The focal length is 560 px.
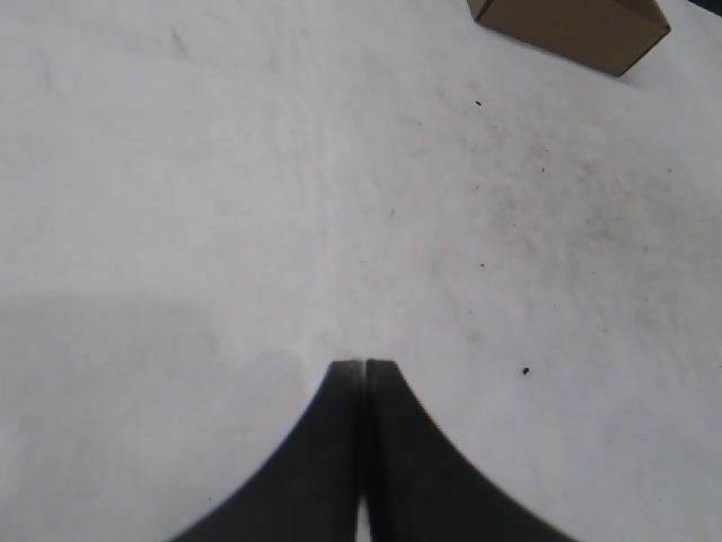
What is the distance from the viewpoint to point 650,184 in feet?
1.265

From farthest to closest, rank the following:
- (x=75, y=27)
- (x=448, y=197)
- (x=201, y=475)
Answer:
(x=448, y=197), (x=75, y=27), (x=201, y=475)

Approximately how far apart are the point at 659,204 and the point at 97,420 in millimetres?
358

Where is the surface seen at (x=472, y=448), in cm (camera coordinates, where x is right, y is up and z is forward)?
(4.2, -7.7, 21.3)

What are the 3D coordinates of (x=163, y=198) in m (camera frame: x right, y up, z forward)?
(-0.074, 0.018, 0.208)

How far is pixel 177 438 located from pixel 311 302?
6.8cm

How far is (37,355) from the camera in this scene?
0.163 metres

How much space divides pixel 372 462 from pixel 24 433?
10.5 centimetres

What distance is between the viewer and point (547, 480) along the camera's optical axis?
0.222m

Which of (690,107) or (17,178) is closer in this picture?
(17,178)

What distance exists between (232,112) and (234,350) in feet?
0.363

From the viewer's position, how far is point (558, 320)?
0.895 feet

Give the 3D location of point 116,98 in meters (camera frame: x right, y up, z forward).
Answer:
(-0.097, 0.058, 0.222)

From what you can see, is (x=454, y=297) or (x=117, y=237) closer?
(x=117, y=237)

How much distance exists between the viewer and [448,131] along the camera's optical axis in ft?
1.021

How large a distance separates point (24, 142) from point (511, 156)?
0.800 ft

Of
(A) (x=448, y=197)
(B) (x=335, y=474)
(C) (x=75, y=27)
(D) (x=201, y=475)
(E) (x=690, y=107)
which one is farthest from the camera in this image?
(E) (x=690, y=107)

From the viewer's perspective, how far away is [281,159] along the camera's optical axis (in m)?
0.245

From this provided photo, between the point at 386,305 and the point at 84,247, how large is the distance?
4.47 inches

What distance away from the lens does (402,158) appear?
0.282 metres

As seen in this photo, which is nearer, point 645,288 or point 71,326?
point 71,326

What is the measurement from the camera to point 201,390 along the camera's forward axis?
0.585ft

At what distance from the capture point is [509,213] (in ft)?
0.979
